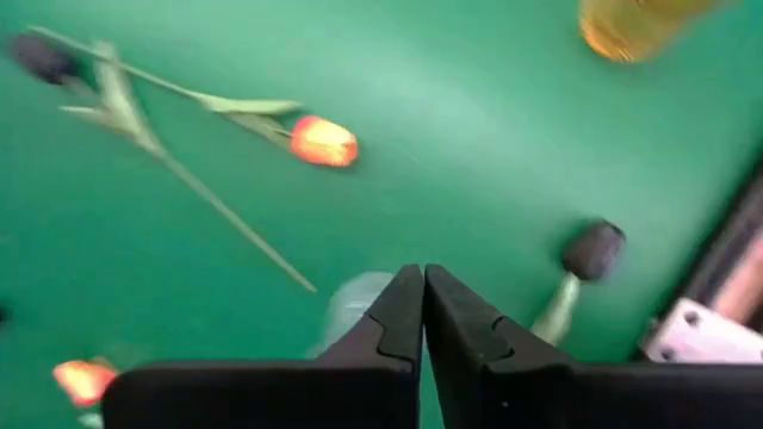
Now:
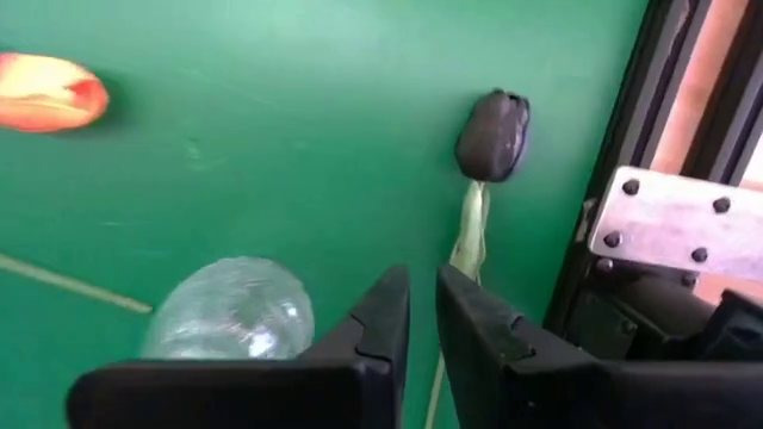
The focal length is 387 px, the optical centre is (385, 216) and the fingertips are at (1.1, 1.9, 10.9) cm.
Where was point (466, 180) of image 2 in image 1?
[564, 272]
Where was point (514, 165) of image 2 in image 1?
[602, 273]
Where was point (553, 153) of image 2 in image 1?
[633, 275]
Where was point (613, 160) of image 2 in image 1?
[681, 290]
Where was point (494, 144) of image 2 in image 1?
[591, 254]
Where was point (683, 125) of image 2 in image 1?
[747, 286]
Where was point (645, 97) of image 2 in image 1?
[717, 256]
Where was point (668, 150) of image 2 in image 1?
[730, 301]
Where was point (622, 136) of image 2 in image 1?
[694, 276]
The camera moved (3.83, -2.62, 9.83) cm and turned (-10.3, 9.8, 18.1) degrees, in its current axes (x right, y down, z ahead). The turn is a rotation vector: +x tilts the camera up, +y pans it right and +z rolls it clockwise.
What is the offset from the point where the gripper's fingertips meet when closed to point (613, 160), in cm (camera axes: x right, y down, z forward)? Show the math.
Match in image 1: (681, 290)
Lens distortion: small, but the parallax is too slight for a reliable depth
Depth: about 21.0 cm
Right of the camera = (x - centre x) * depth / focal length = (613 - 385) * 21.0 / 387 = 12.4 cm
Down from the camera = (y - centre y) * depth / focal length = (160 - 216) * 21.0 / 387 = -3.0 cm
From the fingertips = (right, down, depth) - fingertips = (12.4, -3.0, 21.0) - (1.1, 1.9, 10.9) = (11.3, -4.9, 10.1) cm
Would the fingertips close on that exact spot? no
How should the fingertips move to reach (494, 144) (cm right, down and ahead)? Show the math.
Match in image 1: (591, 254)
Lens distortion: small, but the parallax is too slight for a reliable depth
Depth: about 19.4 cm
Right of the camera = (x - centre x) * depth / focal length = (494 - 385) * 19.4 / 387 = 5.5 cm
Down from the camera = (y - centre y) * depth / focal length = (144 - 216) * 19.4 / 387 = -3.6 cm
From the fingertips = (right, down, depth) - fingertips = (5.5, -3.6, 19.4) - (1.1, 1.9, 10.9) = (4.4, -5.5, 8.5) cm
Would the fingertips close on that exact spot? no
